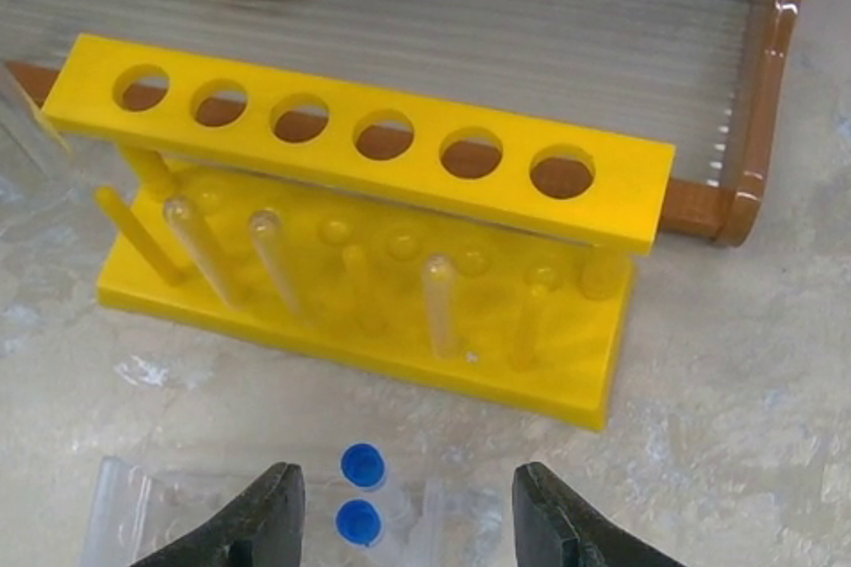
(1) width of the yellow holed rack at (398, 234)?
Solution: 11.1cm.
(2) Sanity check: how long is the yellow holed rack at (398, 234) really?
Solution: 22.3cm.
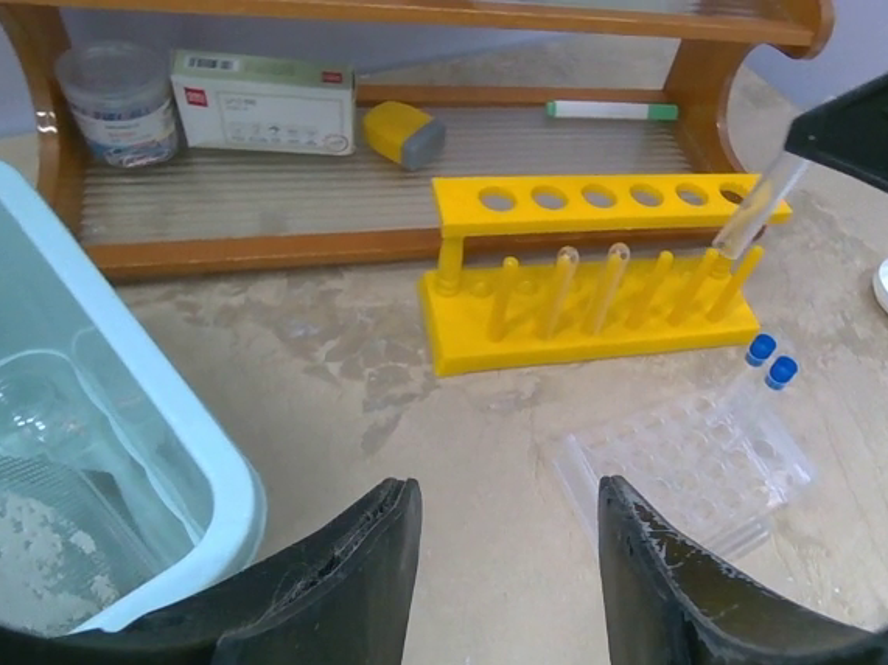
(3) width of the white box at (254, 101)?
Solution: 5.9cm.
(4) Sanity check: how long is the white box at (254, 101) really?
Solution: 11.1cm.
